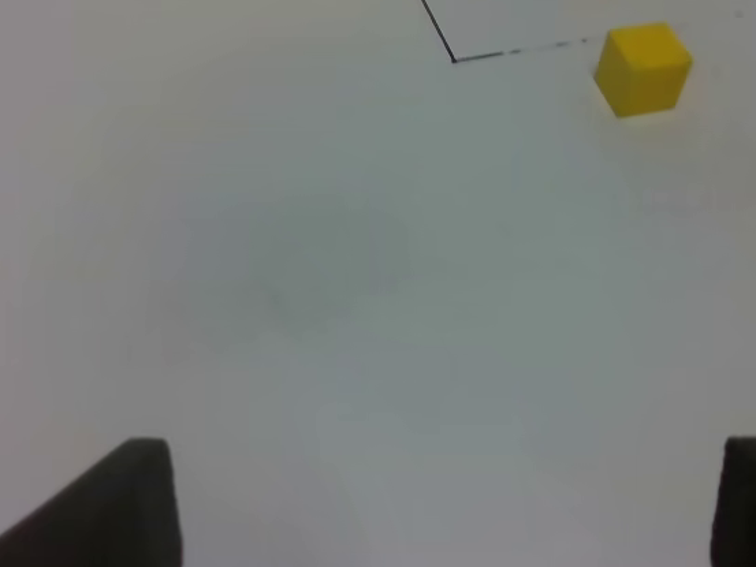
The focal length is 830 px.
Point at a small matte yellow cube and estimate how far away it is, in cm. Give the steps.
Location: (644, 67)
Edge pixels: (594, 76), (690, 62)
Apparent size = √((690 - 594)² + (76 - 62)²) = 97 px
Real size ≈ 6.2 cm
Distance = focal length × real size / apparent size = 830 × 6.2 / 97 = 53.1 cm
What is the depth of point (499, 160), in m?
0.487
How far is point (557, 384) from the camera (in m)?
0.397
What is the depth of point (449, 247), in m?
0.444
